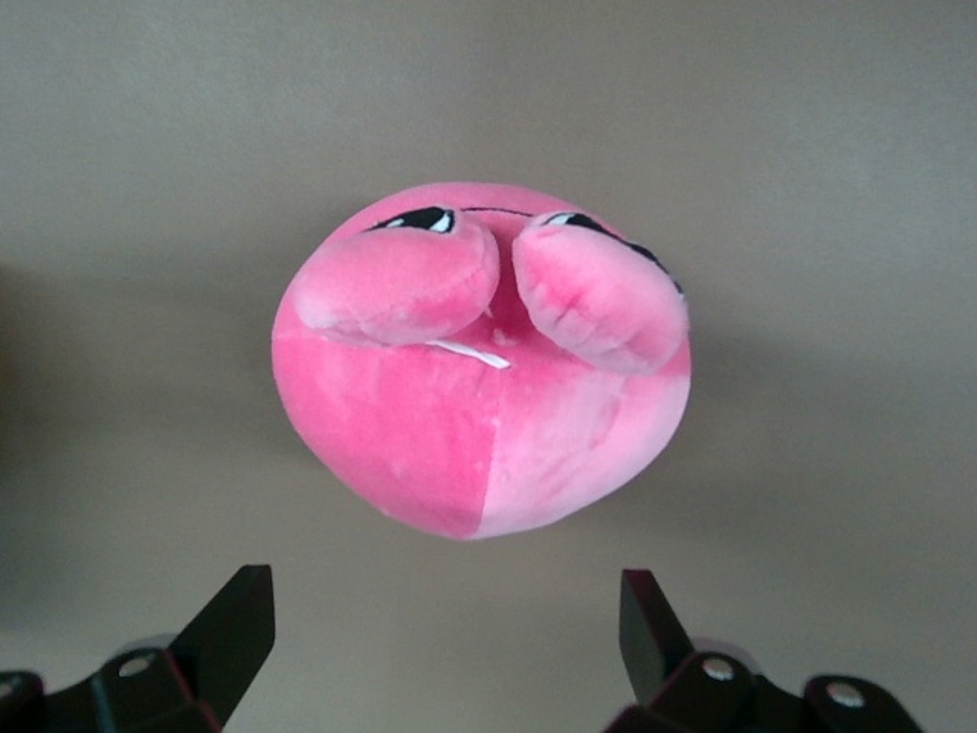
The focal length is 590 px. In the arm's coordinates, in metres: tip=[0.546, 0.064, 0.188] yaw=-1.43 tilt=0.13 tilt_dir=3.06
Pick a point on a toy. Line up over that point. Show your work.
Toy: pixel (473, 414)
Going straight down, the gripper lands at: (465, 497)
Gap right in the picture: about 0.004 m
Gap up in the picture: about 0.034 m
Picture right, in the arm's axes = (cos(yaw), sin(yaw)) = (cos(-1.43), sin(-1.43)) = (0.140, -0.990)
Picture up, in the arm's axes = (-sin(yaw), cos(yaw)) = (0.990, 0.140)
Move = gap right * picture right + gap up * picture up = 0.004 * (0.140, -0.990) + 0.034 * (0.990, 0.140) = (0.034, 0.001) m
Goal = tip + move = (0.546, 0.064) + (0.034, 0.001) = (0.580, 0.065) m
Length of the move = sqrt(0.034^2 + 0.001^2) = 0.034 m
Lined up before the move (within 0.02 m)? 0.034 >= 0.02, so no
